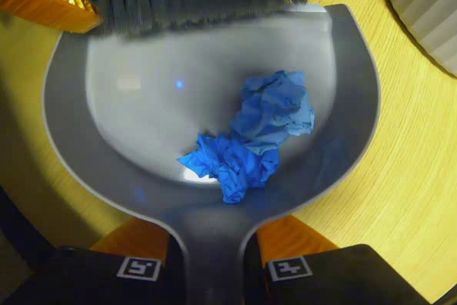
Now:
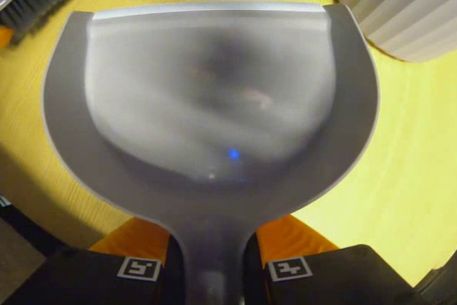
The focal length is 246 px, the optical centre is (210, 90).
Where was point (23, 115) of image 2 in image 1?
[26, 67]
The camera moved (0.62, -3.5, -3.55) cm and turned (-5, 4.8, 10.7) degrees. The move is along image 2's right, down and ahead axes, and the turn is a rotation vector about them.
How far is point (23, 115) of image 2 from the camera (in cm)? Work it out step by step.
Match in image 1: (26, 67)
Lens distortion: too large to triangulate
Estimated depth: about 19.8 cm
